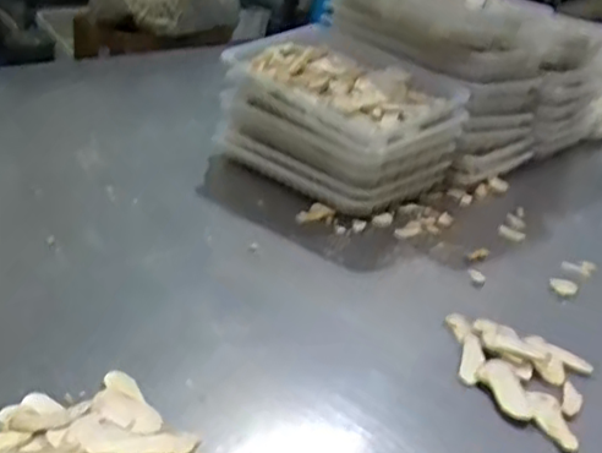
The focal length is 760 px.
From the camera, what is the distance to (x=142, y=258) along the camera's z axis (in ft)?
2.14

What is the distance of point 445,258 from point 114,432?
15.25 inches

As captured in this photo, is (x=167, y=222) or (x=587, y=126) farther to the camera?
(x=587, y=126)

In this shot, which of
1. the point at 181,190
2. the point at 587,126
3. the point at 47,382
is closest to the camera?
the point at 47,382

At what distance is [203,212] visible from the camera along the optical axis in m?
0.73

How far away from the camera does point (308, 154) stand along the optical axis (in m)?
0.79

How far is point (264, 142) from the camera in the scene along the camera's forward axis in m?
0.83

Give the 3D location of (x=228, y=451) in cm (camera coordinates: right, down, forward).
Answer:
(-4.5, 13.9, 47.0)

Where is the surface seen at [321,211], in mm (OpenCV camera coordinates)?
(21, -16, 774)

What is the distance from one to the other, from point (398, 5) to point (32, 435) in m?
0.62

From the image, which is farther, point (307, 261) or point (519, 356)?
point (307, 261)

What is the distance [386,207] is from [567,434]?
34.1cm

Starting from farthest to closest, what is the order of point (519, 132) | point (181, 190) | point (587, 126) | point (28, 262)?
point (587, 126), point (519, 132), point (181, 190), point (28, 262)

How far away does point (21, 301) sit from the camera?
57.6 centimetres

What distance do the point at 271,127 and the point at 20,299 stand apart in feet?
1.11

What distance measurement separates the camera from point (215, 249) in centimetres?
67.3

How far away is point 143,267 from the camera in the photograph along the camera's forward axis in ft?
2.10

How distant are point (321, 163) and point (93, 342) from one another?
328 mm

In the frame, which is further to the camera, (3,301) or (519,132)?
(519,132)

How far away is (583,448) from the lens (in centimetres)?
48.6

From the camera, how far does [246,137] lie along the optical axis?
0.85 metres

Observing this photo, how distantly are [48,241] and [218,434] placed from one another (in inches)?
10.71

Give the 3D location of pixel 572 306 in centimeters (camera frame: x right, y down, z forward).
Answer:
(24.5, 7.2, 68.4)
